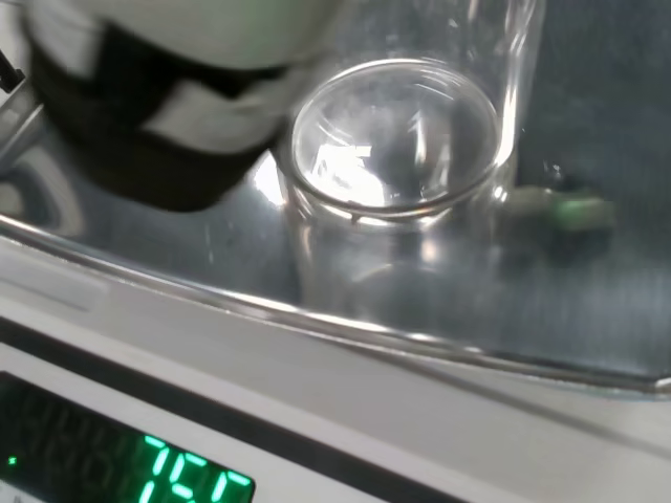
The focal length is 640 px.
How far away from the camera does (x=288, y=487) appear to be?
0.17 metres

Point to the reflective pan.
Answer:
(587,304)
